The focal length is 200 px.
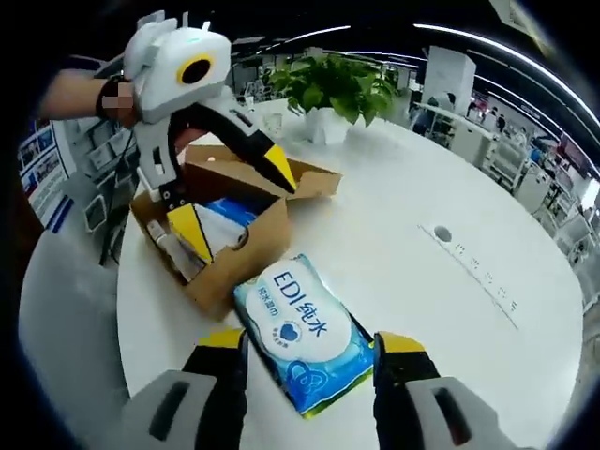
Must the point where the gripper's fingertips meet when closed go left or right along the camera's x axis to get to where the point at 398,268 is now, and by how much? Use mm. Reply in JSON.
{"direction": "right", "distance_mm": 120}

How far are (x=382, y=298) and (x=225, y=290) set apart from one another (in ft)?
0.632

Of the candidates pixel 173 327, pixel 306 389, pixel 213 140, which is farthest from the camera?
pixel 213 140

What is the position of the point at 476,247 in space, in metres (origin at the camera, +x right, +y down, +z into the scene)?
(0.335, 0.011, 0.295)

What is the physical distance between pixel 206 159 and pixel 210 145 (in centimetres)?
3.5

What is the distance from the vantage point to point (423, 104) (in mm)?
2441

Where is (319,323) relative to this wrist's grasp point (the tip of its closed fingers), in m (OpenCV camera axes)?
(-0.004, 0.013, 0.028)

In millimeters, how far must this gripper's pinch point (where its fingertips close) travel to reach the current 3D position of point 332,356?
37

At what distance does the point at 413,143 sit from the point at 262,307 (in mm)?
808

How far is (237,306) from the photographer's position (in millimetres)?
197

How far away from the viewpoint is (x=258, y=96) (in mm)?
4323

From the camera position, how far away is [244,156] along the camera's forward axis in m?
0.167

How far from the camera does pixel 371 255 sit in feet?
0.940

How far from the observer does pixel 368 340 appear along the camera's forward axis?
0.662ft

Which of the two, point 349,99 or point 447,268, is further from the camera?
point 349,99

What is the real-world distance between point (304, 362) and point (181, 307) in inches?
7.78

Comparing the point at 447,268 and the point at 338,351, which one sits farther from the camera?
the point at 447,268

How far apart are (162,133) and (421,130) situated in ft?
13.975

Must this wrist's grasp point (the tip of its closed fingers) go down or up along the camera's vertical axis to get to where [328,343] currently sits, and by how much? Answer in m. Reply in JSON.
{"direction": "down", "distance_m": 0.027}

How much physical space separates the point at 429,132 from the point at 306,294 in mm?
4338

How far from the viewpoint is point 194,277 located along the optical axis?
6.29 inches

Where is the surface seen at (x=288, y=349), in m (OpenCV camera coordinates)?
(-0.017, 0.086, 0.141)

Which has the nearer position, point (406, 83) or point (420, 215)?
point (420, 215)

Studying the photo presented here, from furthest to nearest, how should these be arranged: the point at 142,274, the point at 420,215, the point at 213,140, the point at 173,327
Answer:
the point at 213,140
the point at 420,215
the point at 142,274
the point at 173,327

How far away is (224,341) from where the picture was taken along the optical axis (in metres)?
0.081

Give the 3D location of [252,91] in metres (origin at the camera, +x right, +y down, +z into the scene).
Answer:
(-1.605, -4.194, 4.186)

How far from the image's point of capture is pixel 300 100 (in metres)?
0.464
